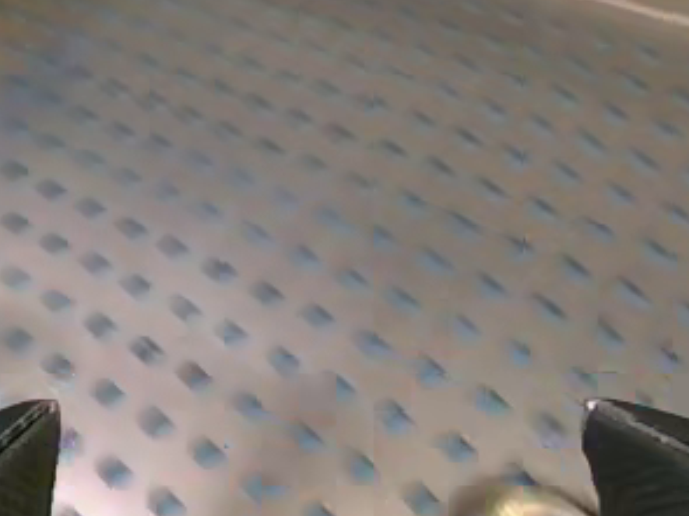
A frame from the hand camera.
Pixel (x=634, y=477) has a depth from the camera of 9.8 centimetres.
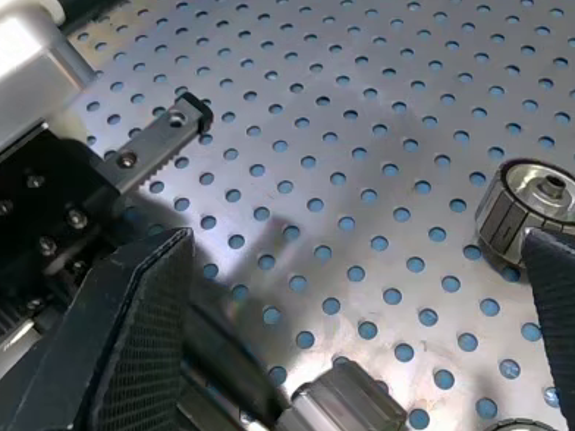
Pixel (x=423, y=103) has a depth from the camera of 26.1 centimetres.
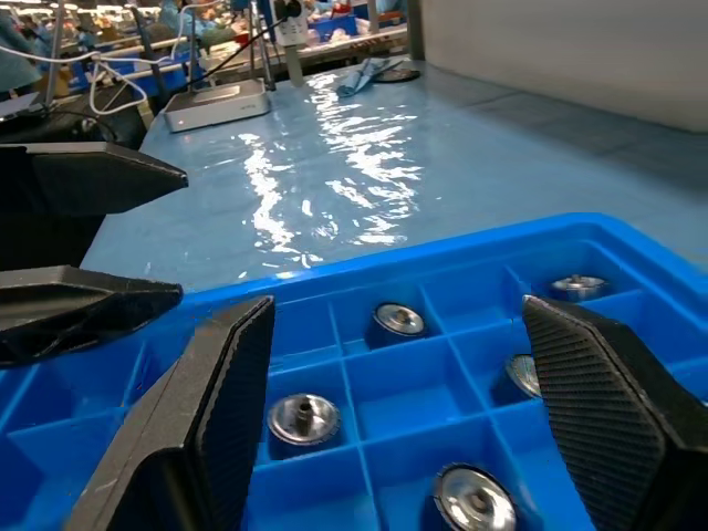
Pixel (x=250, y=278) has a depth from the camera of 37.7 centimetres.
